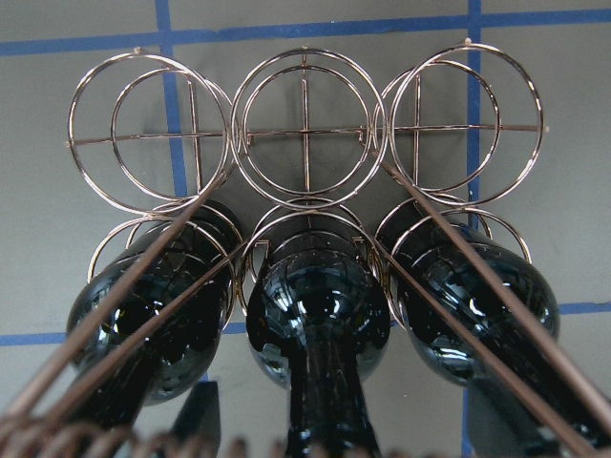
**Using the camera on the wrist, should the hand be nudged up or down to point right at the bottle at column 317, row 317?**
Up.

